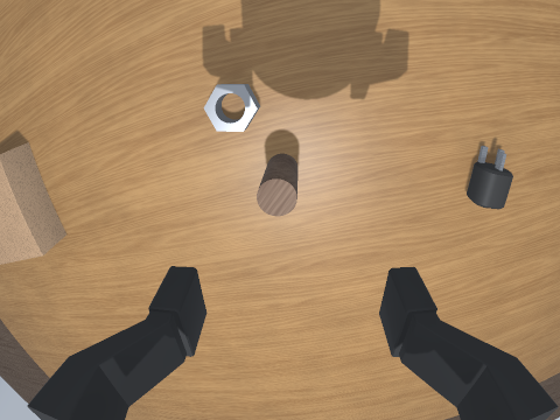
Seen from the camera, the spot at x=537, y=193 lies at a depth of 25.9 centimetres.
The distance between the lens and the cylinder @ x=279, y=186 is 20.6 centimetres.
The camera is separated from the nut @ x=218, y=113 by 24.0 centimetres.
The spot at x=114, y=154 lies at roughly 27.5 centimetres from the camera.
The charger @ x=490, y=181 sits 22.6 centimetres from the camera.
